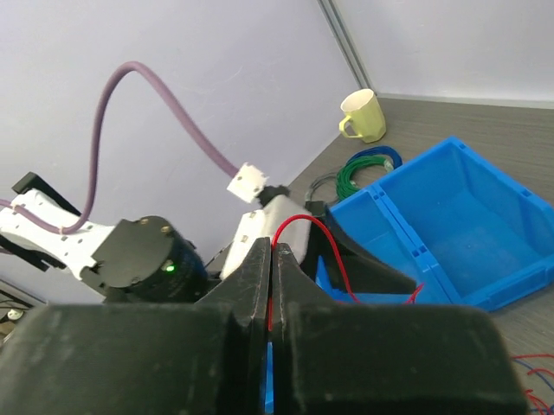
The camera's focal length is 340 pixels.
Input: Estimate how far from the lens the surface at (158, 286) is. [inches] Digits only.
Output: 8.3
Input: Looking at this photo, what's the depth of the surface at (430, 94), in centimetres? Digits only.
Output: 85.4
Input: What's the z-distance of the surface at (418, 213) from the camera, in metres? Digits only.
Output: 0.608
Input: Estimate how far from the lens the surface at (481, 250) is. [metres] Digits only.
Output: 0.505
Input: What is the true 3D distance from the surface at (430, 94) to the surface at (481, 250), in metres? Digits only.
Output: 0.502
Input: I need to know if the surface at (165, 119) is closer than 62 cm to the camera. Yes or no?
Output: no
